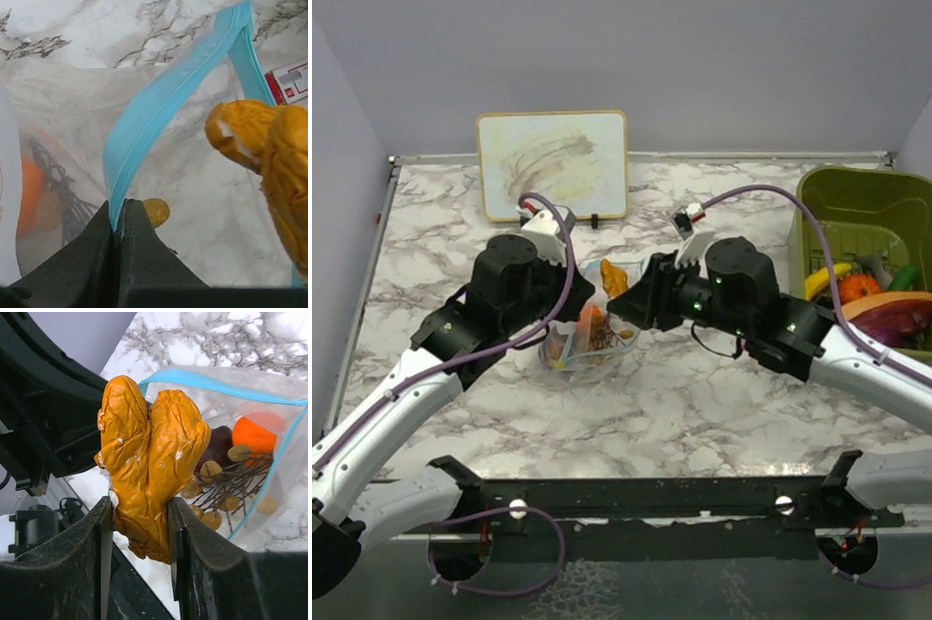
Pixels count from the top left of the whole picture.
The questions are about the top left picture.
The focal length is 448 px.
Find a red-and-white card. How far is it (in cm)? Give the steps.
Location: (301, 79)
Endpoints: (292, 64), (306, 97)
Apparent size = sqrt((306 - 292)**2 + (97 - 64)**2) = 36 px
Actual size ~ 3.7 cm
Distance = focal length * actual size / apparent size = 448 * 3.7 / 36 = 46.0 cm
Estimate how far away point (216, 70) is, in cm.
44.3
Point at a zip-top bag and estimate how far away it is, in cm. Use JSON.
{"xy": [52, 102], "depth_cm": 37.9}
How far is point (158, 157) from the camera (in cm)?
40.3
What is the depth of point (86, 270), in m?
0.086
